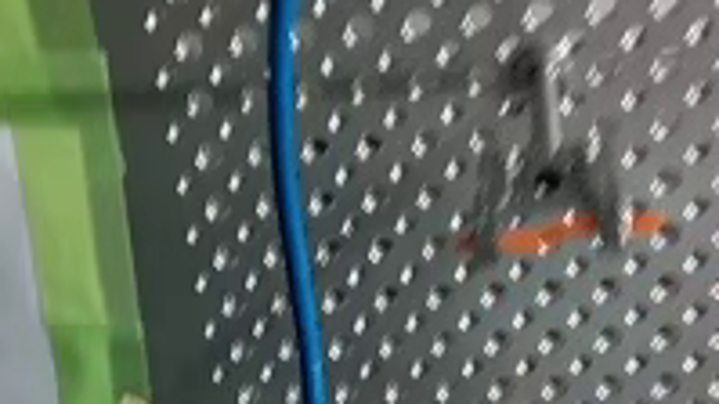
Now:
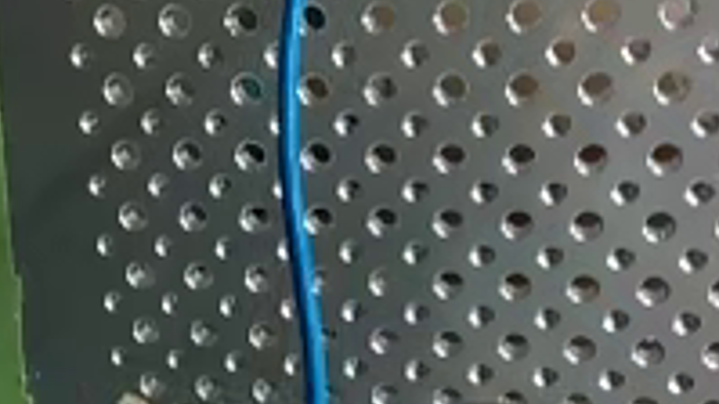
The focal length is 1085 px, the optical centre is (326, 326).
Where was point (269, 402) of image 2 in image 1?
out of view
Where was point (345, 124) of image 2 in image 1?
[414, 321]
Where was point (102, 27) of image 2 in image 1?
[221, 260]
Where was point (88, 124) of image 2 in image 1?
[211, 330]
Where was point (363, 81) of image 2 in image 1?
[427, 292]
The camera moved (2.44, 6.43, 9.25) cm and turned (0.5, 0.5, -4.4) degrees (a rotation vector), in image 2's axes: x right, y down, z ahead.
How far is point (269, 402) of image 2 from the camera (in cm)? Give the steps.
Match in image 1: out of view, so can't triangulate
Depth by eye ≈ 36.3 cm
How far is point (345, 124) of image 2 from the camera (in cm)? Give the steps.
Match in image 1: (414, 321)
Lens distortion: small
Without the rotation = (414, 321) rotated by (-0.5, -0.5, 4.4) degrees = (404, 337)
Parallax in y = 337 − 124 = 213 px
Pixels from centre = 337 − 326 = 11 px
Depth = (focal length × move down − pixels from centre × move ahead) / parallax = (1085 × 6.43 − 11 × 9.25) / 213 = (6976.55 − 101.75) / 213 = 6874.8 / 213 = 32.3 cm
